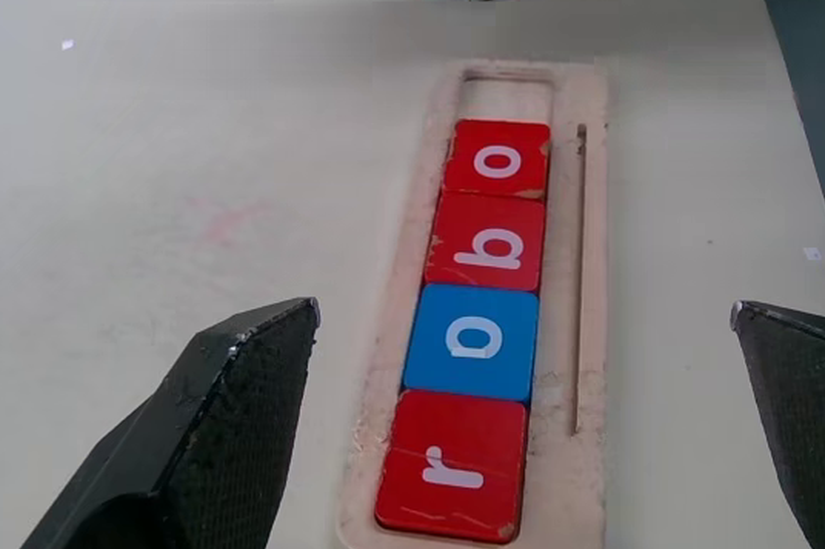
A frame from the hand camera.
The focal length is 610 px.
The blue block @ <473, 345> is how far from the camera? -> 15.2 centimeters.
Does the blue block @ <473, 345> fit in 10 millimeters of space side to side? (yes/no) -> No.
